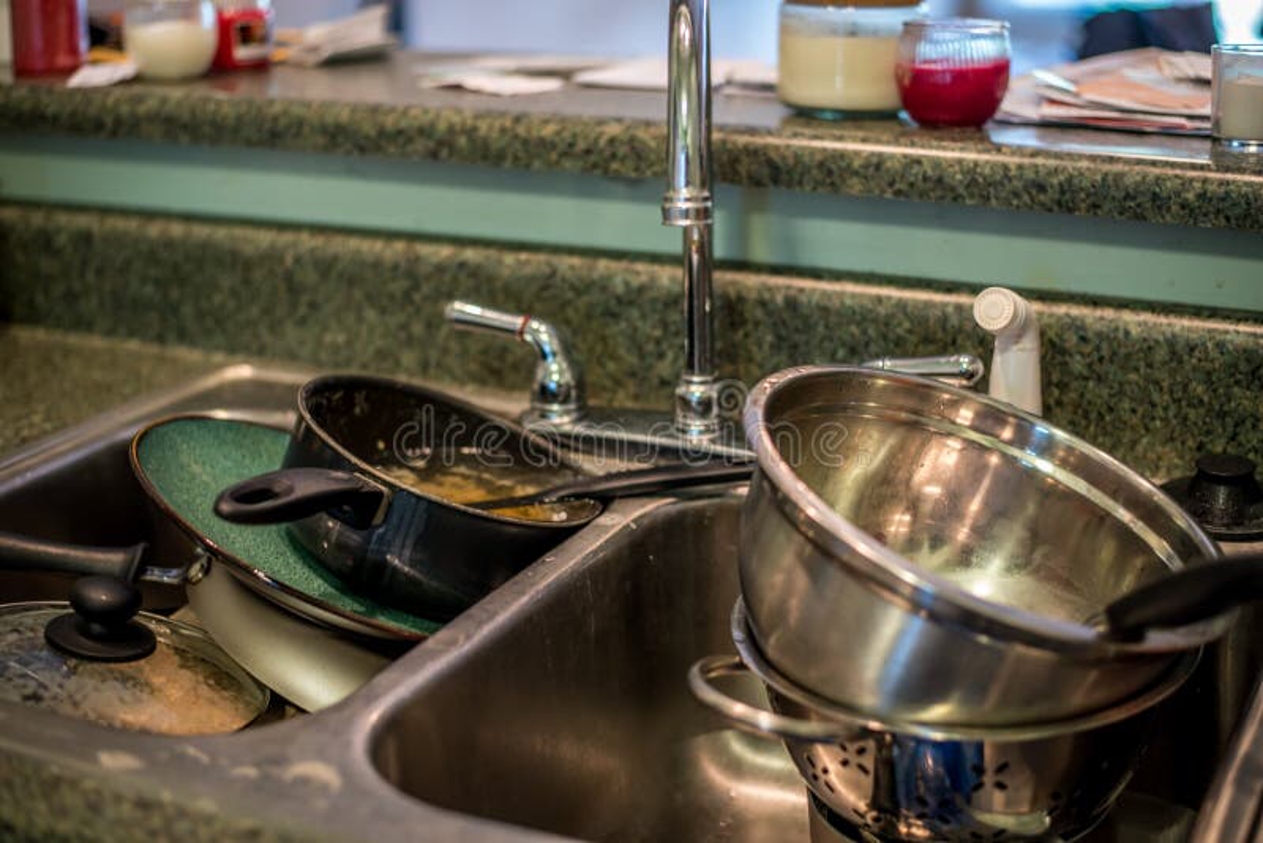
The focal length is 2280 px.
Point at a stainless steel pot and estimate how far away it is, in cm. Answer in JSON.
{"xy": [949, 551], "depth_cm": 141.9}
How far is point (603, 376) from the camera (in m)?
1.766
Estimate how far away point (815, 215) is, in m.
1.676
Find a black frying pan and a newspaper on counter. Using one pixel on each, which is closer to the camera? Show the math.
Black frying pan: pixel (397, 504), depth ≈ 144.0 cm
Newspaper on counter: pixel (1118, 93), depth ≈ 173.5 cm
Compare the depths: 144.0 < 173.5
Answer: black frying pan
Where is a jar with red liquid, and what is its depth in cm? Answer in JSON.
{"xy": [952, 70], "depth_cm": 163.1}
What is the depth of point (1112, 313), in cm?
159.3
